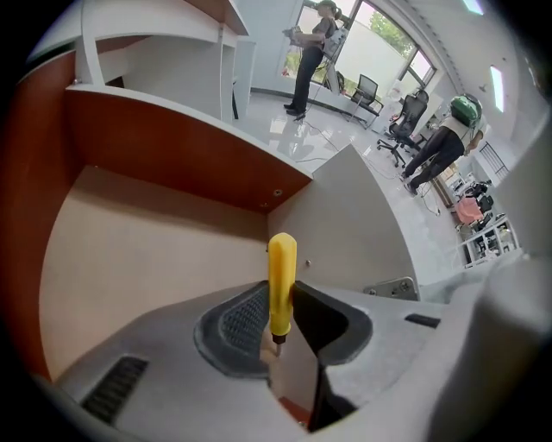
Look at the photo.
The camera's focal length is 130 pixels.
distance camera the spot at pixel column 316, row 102 2.092 m.
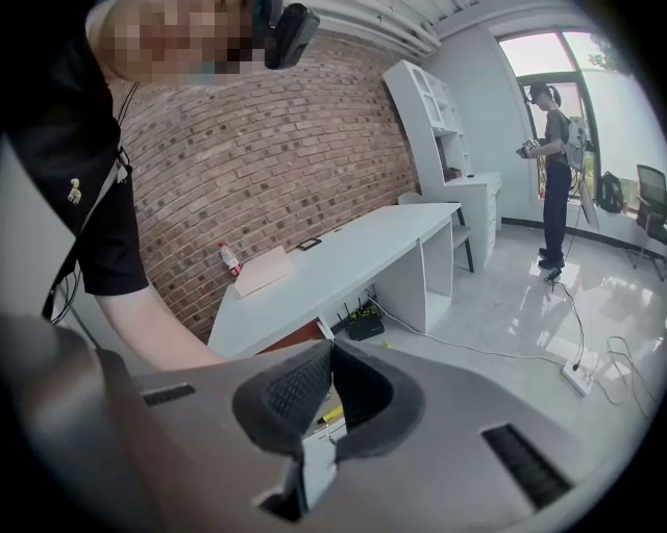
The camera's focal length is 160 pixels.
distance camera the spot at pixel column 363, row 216 1.115 m.
